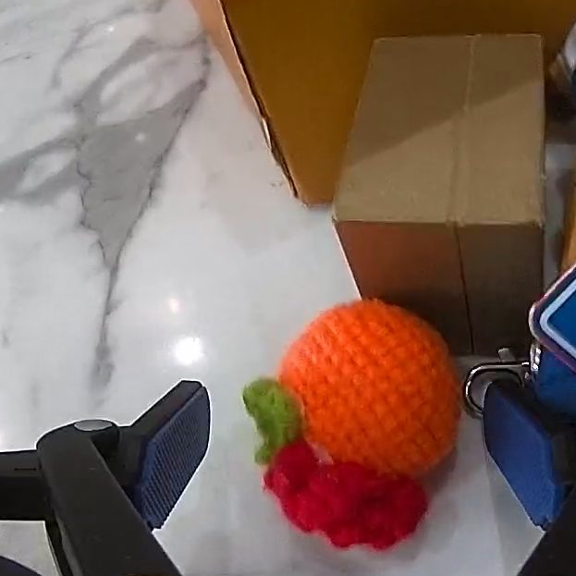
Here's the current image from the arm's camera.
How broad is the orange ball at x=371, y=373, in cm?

3.9

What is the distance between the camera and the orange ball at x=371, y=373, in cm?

13.7

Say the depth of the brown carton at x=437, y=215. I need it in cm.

13.5

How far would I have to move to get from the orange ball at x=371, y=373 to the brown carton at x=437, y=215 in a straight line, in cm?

3.4

